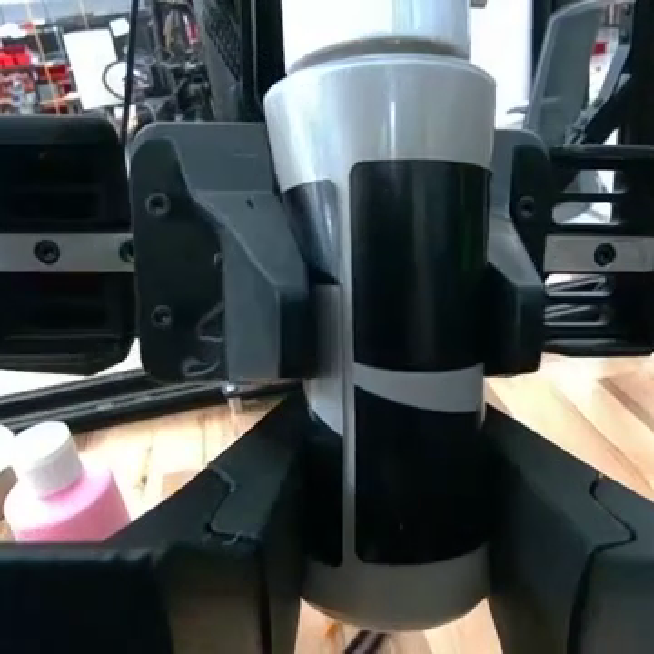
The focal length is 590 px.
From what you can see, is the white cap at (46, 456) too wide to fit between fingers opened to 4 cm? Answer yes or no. no
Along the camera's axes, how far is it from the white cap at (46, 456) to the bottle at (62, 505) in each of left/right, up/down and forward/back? right: 0.7 cm, down: 2.2 cm, forward: 0.1 cm
